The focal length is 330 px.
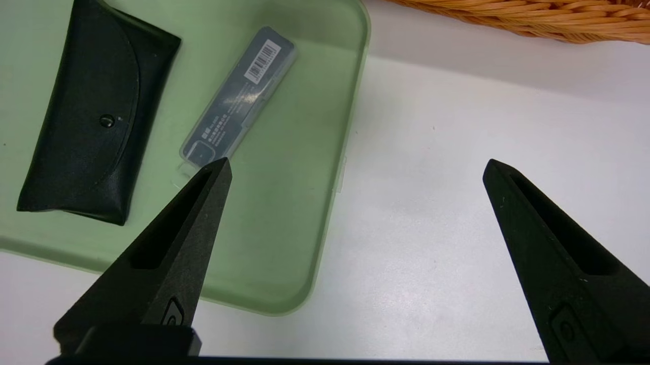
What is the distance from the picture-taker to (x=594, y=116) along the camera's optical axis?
0.264 meters

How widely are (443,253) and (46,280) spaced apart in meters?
0.347

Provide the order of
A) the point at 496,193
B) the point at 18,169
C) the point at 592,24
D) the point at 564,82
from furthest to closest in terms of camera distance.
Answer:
the point at 18,169, the point at 564,82, the point at 592,24, the point at 496,193

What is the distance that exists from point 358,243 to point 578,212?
0.182 meters

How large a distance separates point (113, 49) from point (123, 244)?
160mm

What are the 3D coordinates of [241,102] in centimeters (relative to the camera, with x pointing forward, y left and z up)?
(26.0, 6.8, 6.5)

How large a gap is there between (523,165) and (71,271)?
0.398 metres

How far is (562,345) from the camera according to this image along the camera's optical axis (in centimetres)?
7.4

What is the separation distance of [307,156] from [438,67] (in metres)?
0.130

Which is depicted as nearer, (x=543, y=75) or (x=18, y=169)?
(x=543, y=75)

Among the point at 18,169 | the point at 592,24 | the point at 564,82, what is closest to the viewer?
the point at 592,24

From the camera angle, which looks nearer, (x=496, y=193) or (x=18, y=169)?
(x=496, y=193)

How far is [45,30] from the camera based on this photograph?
0.921 feet

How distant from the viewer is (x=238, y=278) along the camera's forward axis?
11.06 inches

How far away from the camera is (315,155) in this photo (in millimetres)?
275

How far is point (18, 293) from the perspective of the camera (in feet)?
0.958

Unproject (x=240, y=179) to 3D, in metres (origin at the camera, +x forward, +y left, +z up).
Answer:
(0.278, 0.074, 0.005)

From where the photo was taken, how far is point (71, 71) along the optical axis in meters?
0.243

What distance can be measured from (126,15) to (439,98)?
257 mm

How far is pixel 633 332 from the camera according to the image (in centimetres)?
5.9

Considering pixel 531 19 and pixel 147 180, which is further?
pixel 147 180

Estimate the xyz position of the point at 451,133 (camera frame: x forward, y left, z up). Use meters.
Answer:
(0.270, -0.101, 0.042)

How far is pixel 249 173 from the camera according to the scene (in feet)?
0.910
